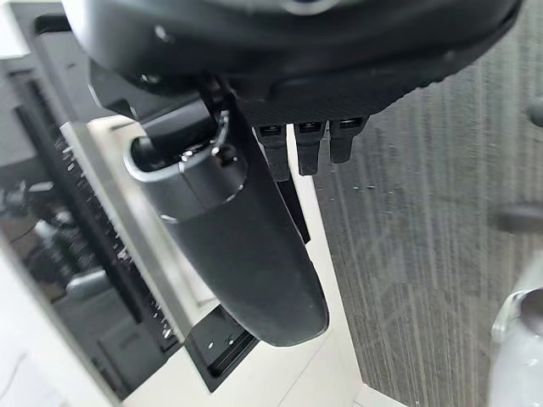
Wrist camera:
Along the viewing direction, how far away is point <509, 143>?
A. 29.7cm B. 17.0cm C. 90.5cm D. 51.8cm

D. 51.8cm

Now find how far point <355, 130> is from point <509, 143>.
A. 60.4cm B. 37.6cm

A. 60.4cm

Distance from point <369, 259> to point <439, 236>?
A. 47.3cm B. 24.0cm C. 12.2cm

B. 24.0cm

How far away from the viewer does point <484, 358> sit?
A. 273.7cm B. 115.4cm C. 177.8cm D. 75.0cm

D. 75.0cm

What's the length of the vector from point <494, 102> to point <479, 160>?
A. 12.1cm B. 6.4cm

A. 12.1cm

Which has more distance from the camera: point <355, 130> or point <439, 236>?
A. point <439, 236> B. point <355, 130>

A. point <439, 236>

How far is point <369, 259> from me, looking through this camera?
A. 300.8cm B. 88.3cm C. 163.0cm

B. 88.3cm

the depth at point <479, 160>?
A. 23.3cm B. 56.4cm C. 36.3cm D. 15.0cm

B. 56.4cm

